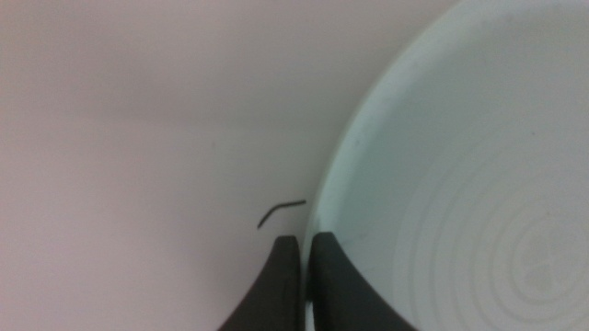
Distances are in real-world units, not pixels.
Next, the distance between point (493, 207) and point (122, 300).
About 11.9 cm.
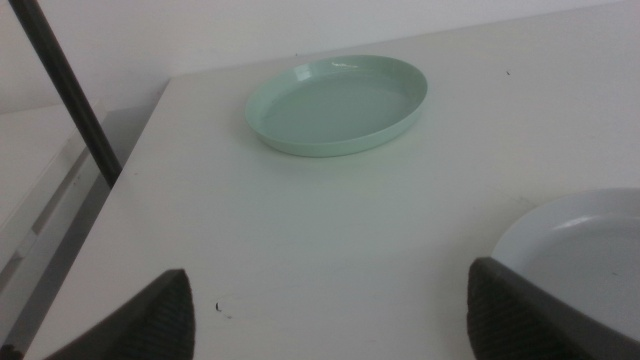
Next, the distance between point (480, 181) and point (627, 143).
About 12.4 cm.
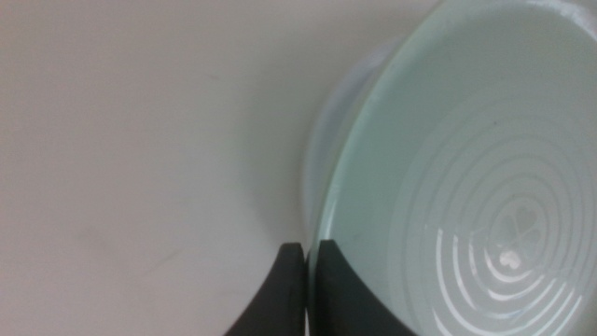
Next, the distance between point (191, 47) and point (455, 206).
About 17.3 cm.
